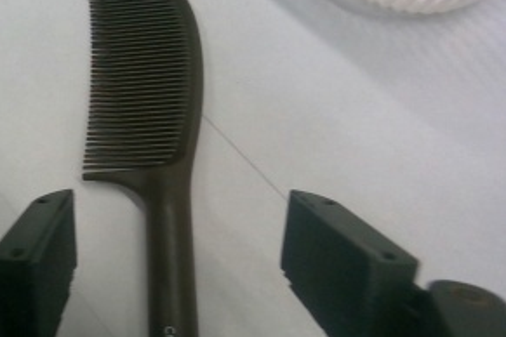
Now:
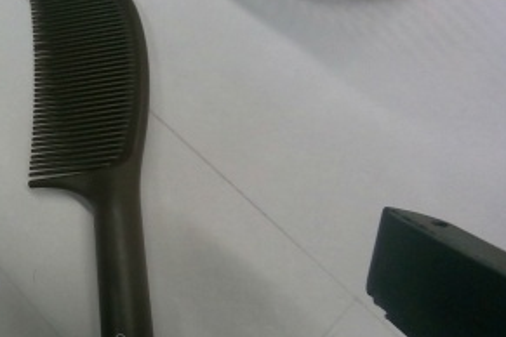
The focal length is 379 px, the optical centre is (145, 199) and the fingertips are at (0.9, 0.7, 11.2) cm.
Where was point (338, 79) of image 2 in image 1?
[387, 95]
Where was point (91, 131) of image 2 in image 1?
[146, 129]
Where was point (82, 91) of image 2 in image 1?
[138, 90]
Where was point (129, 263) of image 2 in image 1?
[179, 260]
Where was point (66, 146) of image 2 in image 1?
[121, 143]
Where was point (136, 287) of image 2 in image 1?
[184, 283]
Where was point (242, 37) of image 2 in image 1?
[294, 47]
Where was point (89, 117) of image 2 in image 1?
[144, 115]
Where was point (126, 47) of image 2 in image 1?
[182, 50]
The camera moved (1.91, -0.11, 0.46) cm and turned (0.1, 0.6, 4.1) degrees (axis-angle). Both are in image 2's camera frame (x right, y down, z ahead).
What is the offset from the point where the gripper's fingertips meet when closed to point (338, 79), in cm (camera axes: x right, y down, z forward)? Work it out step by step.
Same point in image 1: (387, 95)
Lens distortion: small
Without the rotation = (387, 95) rotated by (-0.1, -0.6, -4.1) degrees = (373, 80)
Parallax in x = 373 - 338 = 35 px
Pixels from centre = 373 - 145 = 228 px
Depth = (focal length * move right - pixels from centre * move ahead) / parallax = (379 * 1.91 - 228 * 0.46) / 35 = (723.89 - 104.88) / 35 = 619.01 / 35 = 17.7 cm
Right of the camera = (x - centre x) * depth / focal length = (338 - 145) * 17.7 / 379 = 9.0 cm
Down from the camera = (y - centre y) * depth / focal length = (79 - 199) * 17.7 / 379 = -5.6 cm
Offset = (right, down, depth) - fingertips = (9.0, -5.6, 17.7) - (0.9, 0.7, 11.2) = (8.1, -6.3, 6.5) cm
Between the fingers? no
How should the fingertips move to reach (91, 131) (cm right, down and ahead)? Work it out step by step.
Same point in image 1: (146, 129)
Lens distortion: small
Without the rotation = (146, 129) rotated by (-0.1, -0.6, -4.1) degrees = (137, 130)
Parallax in x = 137 - 91 = 46 px
Pixels from centre = 137 - 145 = -8 px
Depth = (focal length * move right - pixels from centre * move ahead) / parallax = (379 * 1.91 - (-8) * 0.46) / 46 = (723.89 - (-3.68)) / 46 = 727.57 / 46 = 15.8 cm
Right of the camera = (x - centre x) * depth / focal length = (91 - 145) * 15.8 / 379 = -2.3 cm
Down from the camera = (y - centre y) * depth / focal length = (131 - 199) * 15.8 / 379 = -2.8 cm
Offset = (right, down, depth) - fingertips = (-2.3, -2.8, 15.8) - (0.9, 0.7, 11.2) = (-3.2, -3.5, 4.6) cm
Between the fingers? no
